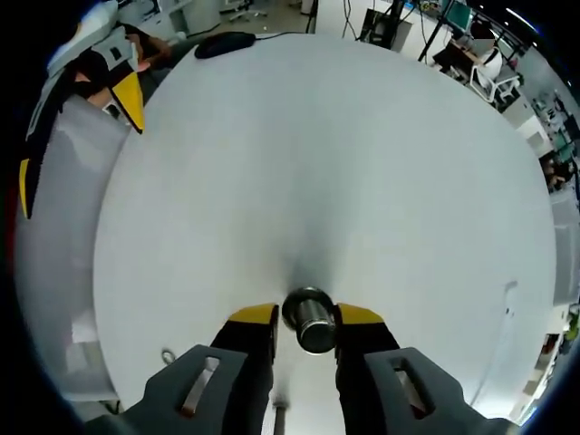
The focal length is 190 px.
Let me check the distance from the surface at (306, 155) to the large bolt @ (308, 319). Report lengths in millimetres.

134 mm.

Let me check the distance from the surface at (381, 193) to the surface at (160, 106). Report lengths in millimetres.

308 mm.

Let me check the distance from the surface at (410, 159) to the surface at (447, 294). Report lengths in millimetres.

143 mm.

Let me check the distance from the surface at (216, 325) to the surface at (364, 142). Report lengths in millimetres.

213 mm.

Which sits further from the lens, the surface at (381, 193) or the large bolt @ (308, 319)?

The surface at (381, 193).

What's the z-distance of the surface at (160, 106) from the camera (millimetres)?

187 mm.

